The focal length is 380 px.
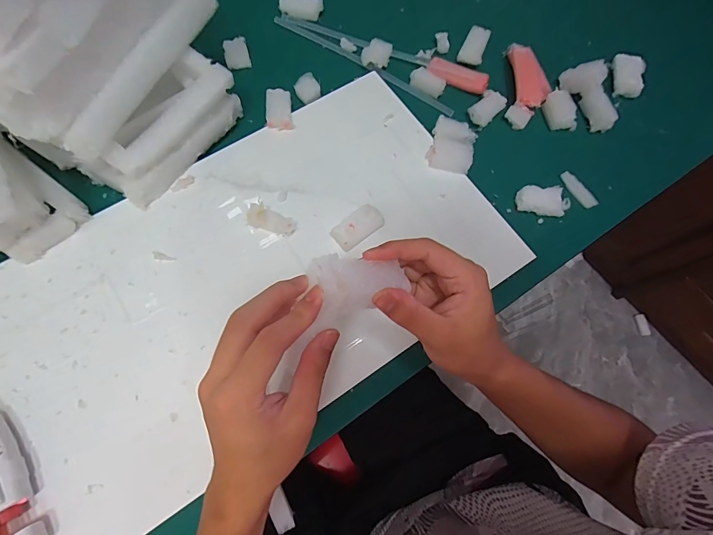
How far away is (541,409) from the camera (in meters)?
0.314

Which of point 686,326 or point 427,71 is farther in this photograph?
point 686,326

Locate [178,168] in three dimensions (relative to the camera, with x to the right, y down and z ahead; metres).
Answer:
(-0.191, -0.107, 0.414)

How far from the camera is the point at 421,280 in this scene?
297 millimetres

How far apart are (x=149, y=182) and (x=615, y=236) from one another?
1112 millimetres

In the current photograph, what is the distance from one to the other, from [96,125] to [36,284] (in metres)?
0.171

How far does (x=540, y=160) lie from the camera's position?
0.460m

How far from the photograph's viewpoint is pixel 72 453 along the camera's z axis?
0.334m

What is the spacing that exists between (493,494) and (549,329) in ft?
2.760

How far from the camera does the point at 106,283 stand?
38.5 centimetres

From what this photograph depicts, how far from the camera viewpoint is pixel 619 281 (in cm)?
111.5

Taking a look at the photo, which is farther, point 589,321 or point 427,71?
point 589,321

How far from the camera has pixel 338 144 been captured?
0.445 meters

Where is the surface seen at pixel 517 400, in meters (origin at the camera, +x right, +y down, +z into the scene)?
(0.130, 0.107, 0.309)

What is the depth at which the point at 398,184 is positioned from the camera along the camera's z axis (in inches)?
16.88

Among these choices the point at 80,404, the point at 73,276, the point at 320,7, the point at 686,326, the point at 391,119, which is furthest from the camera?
the point at 686,326

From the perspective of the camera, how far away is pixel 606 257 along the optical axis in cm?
109.7

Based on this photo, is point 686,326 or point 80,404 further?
point 686,326

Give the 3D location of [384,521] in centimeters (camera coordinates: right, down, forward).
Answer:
(3.2, 28.9, 43.7)

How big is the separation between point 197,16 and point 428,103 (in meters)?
0.263

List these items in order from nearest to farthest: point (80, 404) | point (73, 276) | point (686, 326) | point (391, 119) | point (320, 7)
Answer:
point (80, 404)
point (73, 276)
point (391, 119)
point (320, 7)
point (686, 326)

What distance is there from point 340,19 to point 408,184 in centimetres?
26.3

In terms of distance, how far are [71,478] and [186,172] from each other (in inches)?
12.02
